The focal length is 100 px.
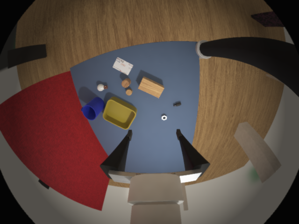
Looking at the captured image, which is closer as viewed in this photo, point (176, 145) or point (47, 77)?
point (176, 145)

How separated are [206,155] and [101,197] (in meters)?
2.462

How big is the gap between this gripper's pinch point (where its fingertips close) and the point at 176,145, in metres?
0.552

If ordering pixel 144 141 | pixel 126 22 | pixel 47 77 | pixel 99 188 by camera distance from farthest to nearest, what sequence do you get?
pixel 47 77
pixel 126 22
pixel 99 188
pixel 144 141

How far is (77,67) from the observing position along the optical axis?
1.317 ft

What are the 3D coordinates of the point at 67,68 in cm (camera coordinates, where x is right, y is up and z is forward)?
(-139.9, 74.5, 117.1)

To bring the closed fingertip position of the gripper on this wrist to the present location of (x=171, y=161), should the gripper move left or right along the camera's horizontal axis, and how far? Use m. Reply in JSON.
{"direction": "right", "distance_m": 0.175}

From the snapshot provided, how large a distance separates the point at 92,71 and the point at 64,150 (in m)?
0.551

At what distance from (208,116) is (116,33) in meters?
1.933

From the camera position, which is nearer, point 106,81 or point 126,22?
point 106,81

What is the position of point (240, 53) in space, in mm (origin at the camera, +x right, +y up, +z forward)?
(198, 128, 125)

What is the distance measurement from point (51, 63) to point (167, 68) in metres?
2.199

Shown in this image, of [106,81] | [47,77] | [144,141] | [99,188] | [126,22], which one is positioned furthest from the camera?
[47,77]

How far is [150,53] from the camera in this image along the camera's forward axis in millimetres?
379

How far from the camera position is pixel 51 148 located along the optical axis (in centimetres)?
36.1

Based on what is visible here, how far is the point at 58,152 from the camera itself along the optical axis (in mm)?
408

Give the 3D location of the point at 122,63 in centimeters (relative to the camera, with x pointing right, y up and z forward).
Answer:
(-12.4, 21.9, 40.3)

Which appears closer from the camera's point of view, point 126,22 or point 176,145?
point 176,145

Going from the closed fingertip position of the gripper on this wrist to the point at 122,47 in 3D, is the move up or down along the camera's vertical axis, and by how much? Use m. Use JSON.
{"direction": "up", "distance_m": 0.884}

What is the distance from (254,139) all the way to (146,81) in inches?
89.17

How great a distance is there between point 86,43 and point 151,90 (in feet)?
4.686

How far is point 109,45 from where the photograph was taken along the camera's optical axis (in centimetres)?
105.2

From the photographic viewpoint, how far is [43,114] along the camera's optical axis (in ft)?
1.115

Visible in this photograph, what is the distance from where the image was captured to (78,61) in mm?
1136

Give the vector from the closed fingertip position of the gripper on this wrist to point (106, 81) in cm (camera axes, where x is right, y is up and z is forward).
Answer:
(-22.2, 18.8, 27.5)

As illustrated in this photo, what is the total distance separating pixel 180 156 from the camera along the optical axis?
715 millimetres

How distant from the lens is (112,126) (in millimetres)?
582
